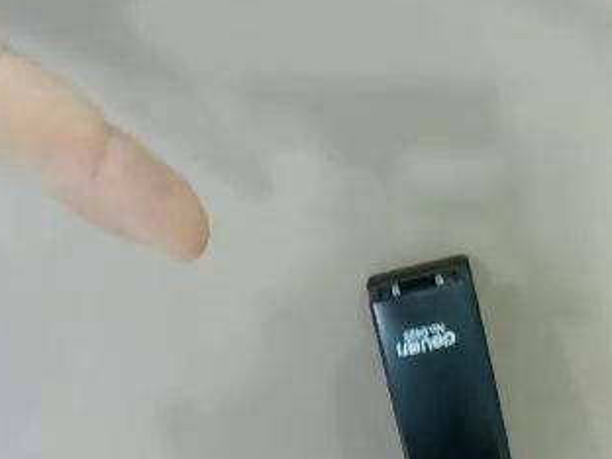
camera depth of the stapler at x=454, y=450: 18.3 cm.
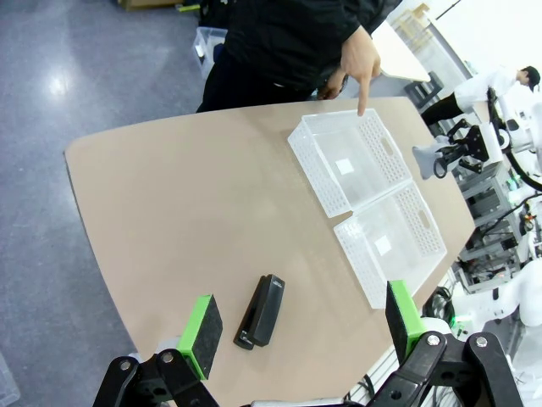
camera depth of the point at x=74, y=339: 96.5 cm.
